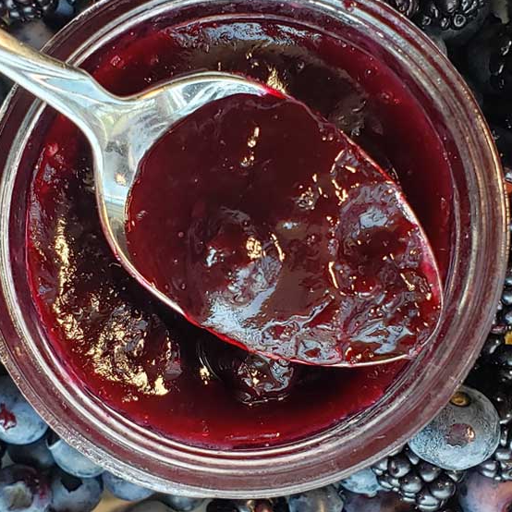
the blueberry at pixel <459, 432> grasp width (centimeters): 1.5
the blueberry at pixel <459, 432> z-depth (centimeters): 20.1
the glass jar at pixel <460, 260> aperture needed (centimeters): 8.4
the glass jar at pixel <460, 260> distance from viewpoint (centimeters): 19.1
